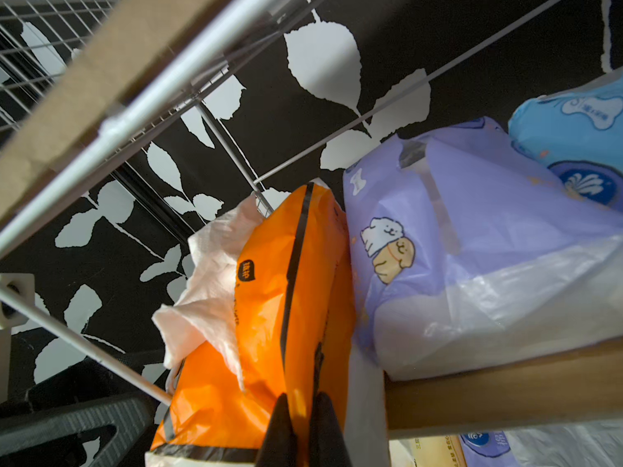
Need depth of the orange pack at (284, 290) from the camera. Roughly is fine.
about 10 centimeters
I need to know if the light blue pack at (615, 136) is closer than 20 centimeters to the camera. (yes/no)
yes
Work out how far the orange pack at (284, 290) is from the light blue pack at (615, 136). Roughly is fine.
about 14 centimeters
